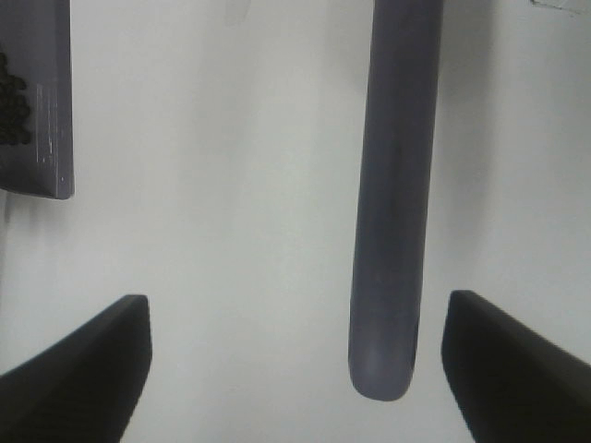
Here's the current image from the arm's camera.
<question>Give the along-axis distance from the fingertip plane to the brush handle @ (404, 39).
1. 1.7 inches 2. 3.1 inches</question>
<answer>2</answer>
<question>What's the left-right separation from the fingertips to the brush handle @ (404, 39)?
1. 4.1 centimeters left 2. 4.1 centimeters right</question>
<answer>2</answer>
